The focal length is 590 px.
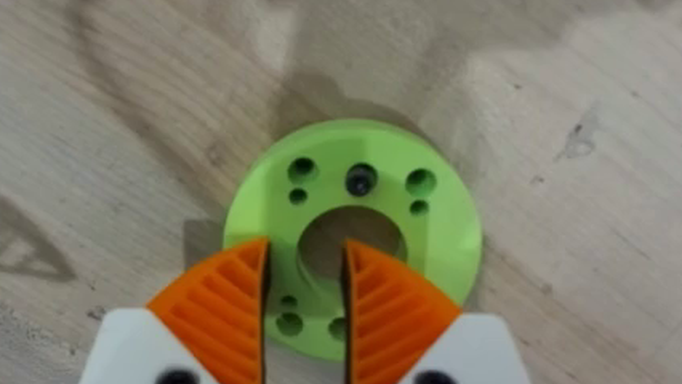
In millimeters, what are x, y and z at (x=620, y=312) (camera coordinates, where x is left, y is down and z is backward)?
(-111, 49, -241)

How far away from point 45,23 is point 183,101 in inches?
2.02

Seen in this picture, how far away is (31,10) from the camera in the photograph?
7.42 inches

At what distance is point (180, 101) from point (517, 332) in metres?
0.16

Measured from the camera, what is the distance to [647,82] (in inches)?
8.38

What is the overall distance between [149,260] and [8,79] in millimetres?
81

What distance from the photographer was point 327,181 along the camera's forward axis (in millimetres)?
192

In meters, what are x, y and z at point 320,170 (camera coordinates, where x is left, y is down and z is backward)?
(0.007, -0.007, -0.192)

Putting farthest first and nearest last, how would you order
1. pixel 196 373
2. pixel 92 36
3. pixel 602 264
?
pixel 602 264 > pixel 92 36 > pixel 196 373

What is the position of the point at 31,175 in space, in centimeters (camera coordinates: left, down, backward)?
(11.3, -0.6, -20.6)

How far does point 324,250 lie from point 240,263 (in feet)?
0.13

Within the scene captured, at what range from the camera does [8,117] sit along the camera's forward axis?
7.82 inches

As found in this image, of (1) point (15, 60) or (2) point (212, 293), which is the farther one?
(1) point (15, 60)

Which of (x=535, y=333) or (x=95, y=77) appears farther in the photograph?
(x=535, y=333)

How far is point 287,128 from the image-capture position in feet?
0.68

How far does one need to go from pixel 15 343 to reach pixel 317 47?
0.559 feet

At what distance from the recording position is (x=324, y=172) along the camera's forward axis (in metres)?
0.19

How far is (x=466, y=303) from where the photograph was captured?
0.23 meters

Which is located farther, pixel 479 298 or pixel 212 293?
pixel 479 298

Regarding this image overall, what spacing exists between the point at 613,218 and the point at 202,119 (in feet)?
0.51

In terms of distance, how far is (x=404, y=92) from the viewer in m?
0.21

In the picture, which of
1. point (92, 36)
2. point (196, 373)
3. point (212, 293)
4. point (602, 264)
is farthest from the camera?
point (602, 264)

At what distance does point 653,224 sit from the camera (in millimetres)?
230
